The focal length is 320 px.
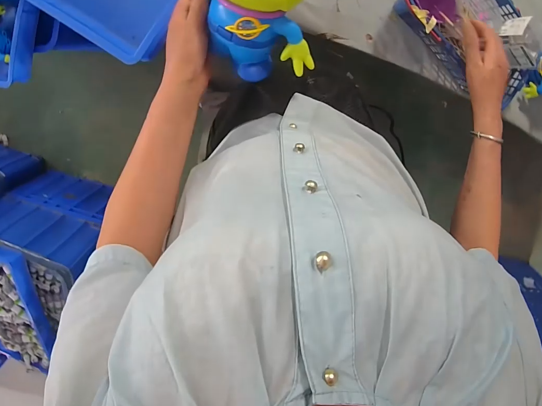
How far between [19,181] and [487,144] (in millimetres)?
1623

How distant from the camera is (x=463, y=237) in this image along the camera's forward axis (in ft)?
1.17

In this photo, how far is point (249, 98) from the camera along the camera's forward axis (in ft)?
1.30

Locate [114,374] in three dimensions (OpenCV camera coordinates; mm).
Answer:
(-88, 103, 151)

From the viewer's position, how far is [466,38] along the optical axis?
12.26 inches

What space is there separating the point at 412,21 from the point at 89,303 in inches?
24.75

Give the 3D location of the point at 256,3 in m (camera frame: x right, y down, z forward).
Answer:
(-0.009, -0.187, 0.259)

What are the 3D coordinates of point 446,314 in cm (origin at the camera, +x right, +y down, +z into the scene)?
(10.0, 6.4, 15.4)

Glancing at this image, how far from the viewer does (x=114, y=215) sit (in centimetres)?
31.7

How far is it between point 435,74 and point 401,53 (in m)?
0.08

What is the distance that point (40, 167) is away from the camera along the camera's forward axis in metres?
1.25

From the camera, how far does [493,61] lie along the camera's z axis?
311 mm

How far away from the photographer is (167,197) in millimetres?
337

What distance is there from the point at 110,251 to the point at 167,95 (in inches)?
6.94

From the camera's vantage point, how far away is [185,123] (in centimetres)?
33.9

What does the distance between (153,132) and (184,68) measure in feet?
0.25

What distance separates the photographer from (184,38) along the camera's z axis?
0.31 meters
